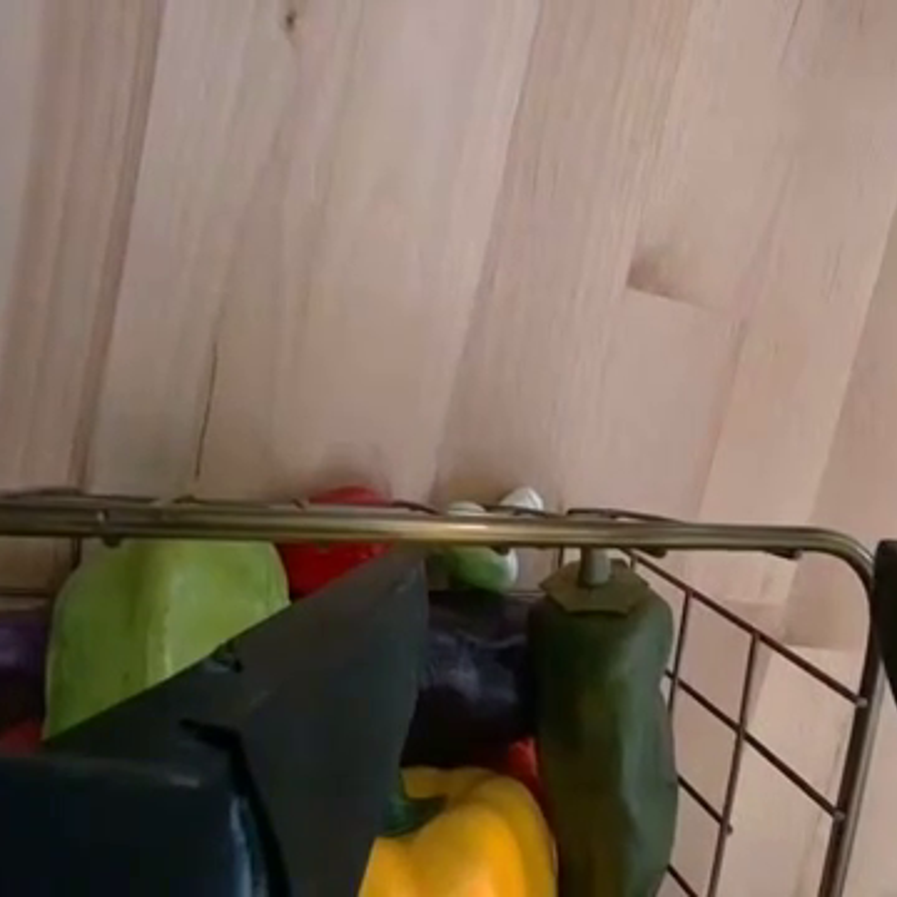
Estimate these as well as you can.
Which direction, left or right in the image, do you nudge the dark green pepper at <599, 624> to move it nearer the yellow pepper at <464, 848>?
left

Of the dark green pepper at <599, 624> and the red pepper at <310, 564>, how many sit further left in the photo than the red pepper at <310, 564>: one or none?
none

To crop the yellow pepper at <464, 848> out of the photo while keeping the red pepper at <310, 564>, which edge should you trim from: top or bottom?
bottom

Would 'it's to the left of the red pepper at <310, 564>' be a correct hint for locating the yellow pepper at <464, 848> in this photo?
no

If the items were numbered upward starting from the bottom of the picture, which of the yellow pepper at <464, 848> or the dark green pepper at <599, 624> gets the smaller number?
the yellow pepper

